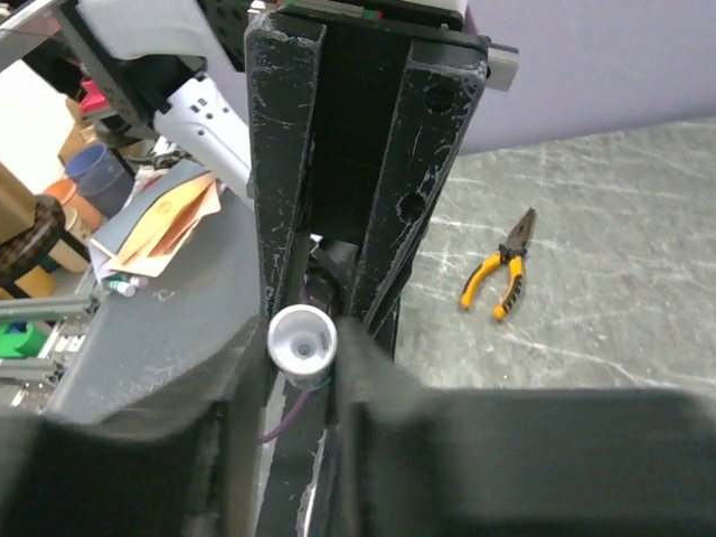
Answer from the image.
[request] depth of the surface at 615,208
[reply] 589 mm.
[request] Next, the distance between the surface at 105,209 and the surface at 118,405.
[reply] 2546 mm.
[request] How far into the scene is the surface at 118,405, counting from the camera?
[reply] 77 mm.
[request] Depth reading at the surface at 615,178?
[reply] 616 mm.
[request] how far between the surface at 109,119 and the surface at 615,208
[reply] 1283 mm.
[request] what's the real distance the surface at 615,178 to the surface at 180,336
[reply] 608 mm.
